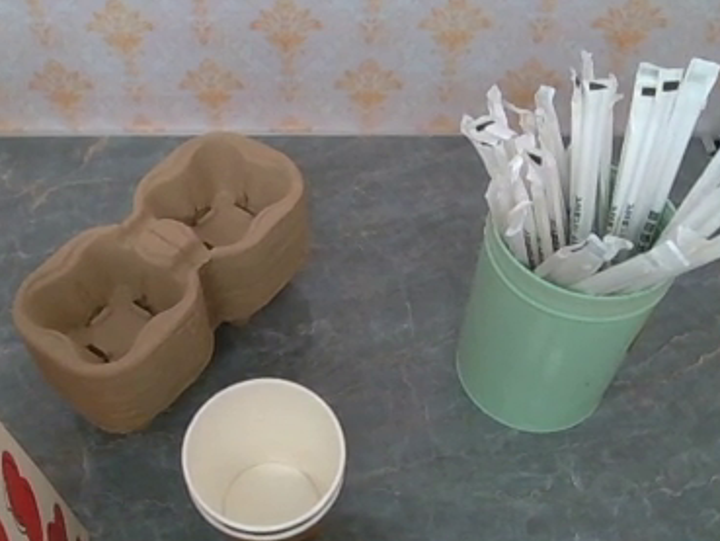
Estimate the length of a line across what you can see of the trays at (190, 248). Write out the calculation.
True span ≈ 21.7 cm
Endpoints: (54, 385), (283, 156)
Span in pixels = √((283 − 54)² + (385 − 156)²) = 324 px
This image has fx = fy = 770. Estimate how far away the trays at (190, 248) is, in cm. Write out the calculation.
Depth = focal length × true span ÷ span in pixels = 770 × 21.7 ÷ 324 = 51.6 cm
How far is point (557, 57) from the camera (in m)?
0.66
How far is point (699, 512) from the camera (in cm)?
48.6
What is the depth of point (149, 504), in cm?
50.6
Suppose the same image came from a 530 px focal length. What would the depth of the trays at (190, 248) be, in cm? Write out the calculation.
Depth = focal length × true span ÷ span in pixels = 530 × 21.7 ÷ 324 = 35.5 cm
